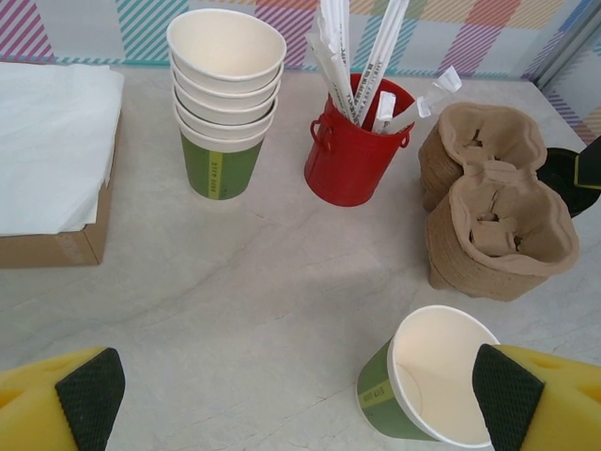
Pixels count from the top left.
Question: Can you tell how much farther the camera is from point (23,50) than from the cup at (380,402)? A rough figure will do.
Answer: Approximately 207mm.

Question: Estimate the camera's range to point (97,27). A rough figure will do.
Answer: That's 469mm.

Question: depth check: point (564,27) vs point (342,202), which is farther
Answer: I think point (564,27).

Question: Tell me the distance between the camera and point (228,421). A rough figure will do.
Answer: I'd estimate 291mm.

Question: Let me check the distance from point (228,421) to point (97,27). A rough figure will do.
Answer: ~491mm

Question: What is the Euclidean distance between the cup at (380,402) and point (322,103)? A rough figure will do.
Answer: They're about 408mm apart.

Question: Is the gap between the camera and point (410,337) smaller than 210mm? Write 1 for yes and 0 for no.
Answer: 0

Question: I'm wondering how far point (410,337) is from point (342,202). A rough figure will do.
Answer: About 185mm, straight-line.

